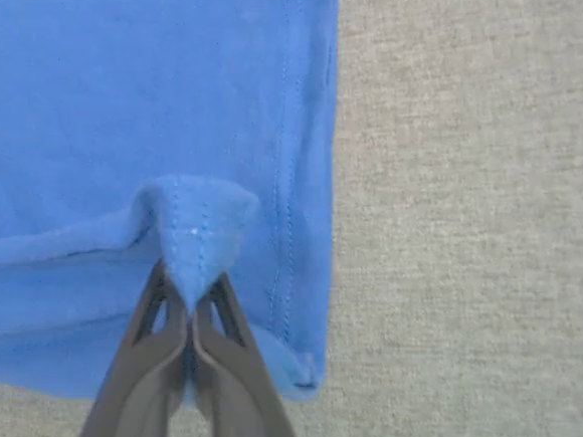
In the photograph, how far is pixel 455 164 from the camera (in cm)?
16.6

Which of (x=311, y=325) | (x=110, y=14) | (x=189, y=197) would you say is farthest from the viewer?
(x=110, y=14)

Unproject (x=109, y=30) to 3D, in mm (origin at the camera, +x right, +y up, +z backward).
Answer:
(-78, 82, -204)

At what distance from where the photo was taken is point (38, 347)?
0.166 meters

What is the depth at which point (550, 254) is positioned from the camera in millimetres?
156

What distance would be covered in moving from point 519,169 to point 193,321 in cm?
11.8

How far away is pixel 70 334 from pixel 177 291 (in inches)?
3.69

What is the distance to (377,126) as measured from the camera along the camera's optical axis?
173 mm

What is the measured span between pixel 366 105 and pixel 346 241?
0.153 ft

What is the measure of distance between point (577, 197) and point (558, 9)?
61mm

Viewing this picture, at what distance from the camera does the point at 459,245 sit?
161 mm

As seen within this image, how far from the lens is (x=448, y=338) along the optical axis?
0.509ft

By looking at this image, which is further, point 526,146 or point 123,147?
point 123,147

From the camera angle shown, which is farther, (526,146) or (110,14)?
(110,14)

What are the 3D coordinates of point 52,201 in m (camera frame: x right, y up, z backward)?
(-0.095, 0.007, -0.185)

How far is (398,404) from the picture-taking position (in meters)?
0.153

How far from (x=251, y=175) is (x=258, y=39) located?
0.177 feet

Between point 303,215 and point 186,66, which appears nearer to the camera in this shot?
point 303,215

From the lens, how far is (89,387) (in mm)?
161

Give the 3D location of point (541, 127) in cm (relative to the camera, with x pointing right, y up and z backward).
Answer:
(7.2, 2.7, -16.5)

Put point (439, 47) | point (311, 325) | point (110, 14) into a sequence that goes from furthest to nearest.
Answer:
point (110, 14), point (439, 47), point (311, 325)

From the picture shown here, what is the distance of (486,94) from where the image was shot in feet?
0.558

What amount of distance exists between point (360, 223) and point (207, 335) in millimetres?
95
